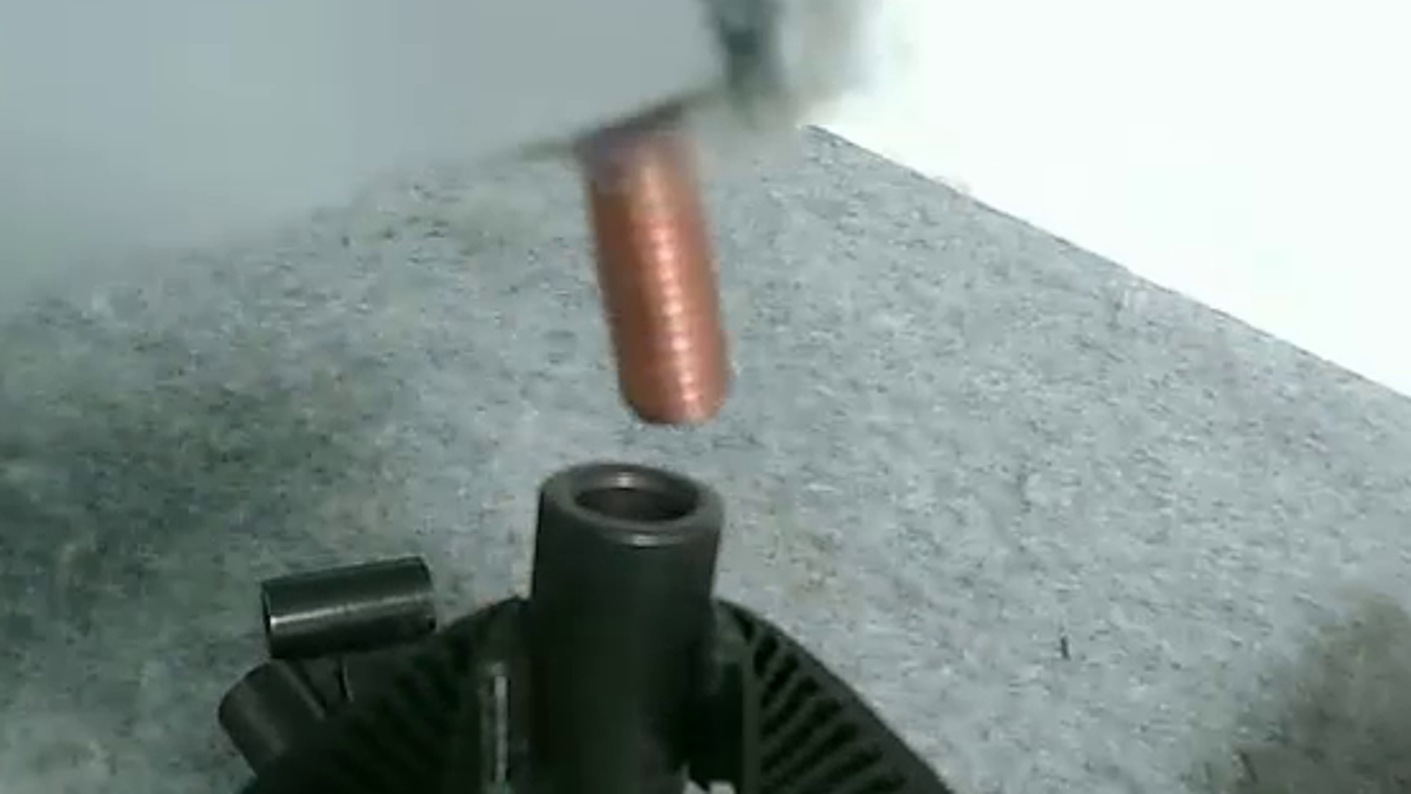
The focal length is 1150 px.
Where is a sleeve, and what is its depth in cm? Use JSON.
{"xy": [626, 568], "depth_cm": 11.3}
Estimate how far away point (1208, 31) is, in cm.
40.2
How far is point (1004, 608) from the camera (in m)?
0.290
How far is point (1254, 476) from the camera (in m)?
0.357
